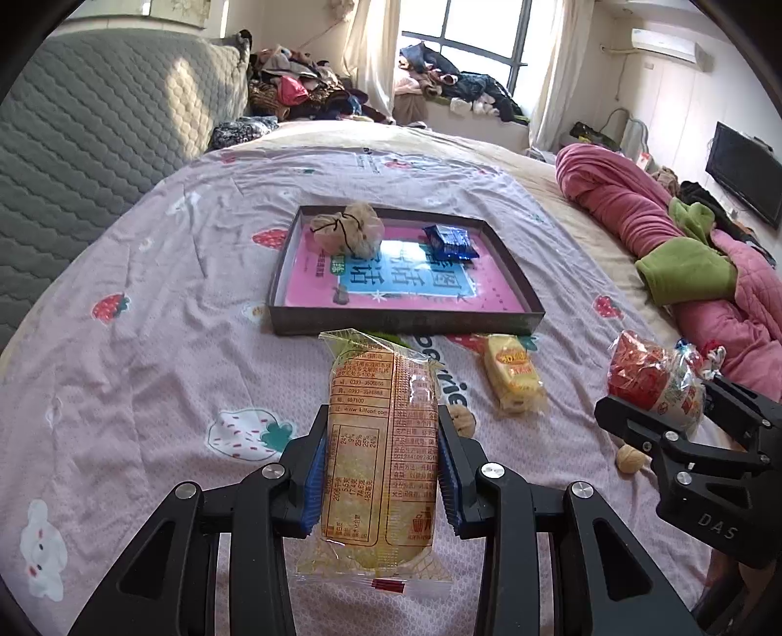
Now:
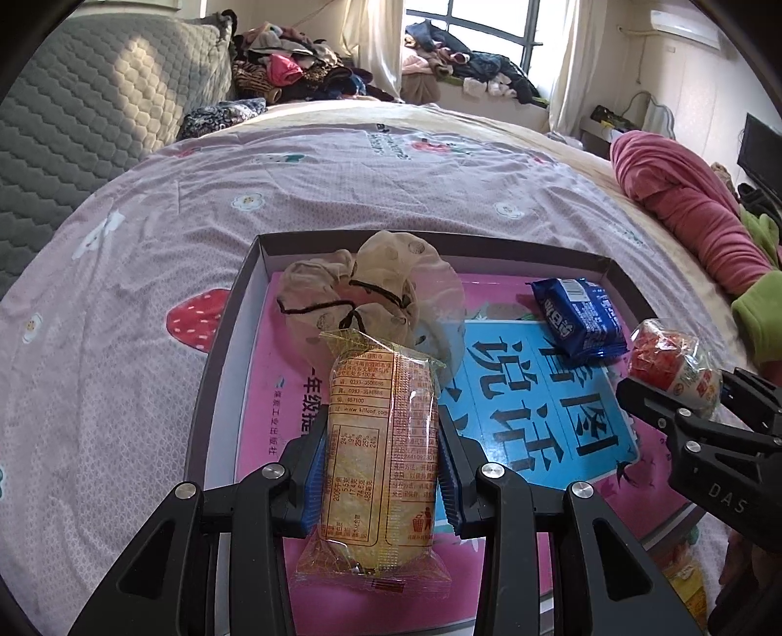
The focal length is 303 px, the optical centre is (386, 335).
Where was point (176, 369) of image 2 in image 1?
[261, 252]
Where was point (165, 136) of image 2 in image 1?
[200, 144]
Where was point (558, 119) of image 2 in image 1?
[537, 135]
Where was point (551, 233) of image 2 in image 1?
[454, 212]
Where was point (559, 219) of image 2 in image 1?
[466, 205]
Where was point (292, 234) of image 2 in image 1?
[315, 206]
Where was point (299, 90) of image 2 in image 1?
[304, 109]
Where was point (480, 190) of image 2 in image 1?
[417, 191]
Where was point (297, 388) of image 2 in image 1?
[316, 256]
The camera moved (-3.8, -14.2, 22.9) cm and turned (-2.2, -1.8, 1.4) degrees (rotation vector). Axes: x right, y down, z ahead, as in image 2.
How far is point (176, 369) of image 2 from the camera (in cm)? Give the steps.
Match in image 1: (261, 252)
Lens distortion: too large to triangulate
Estimated depth ≈ 14.4 cm
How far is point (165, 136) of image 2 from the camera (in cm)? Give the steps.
Match in image 1: (200, 144)
Lens distortion: too large to triangulate
Estimated depth ≈ 54.4 cm
